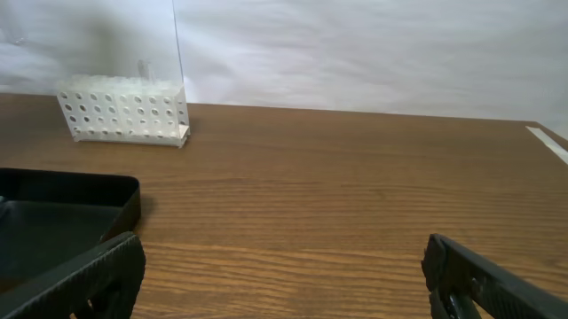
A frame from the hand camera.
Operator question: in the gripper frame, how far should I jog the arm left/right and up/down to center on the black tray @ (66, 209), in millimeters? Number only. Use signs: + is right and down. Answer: (-260, 137)
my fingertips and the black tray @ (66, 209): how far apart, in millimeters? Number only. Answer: 353
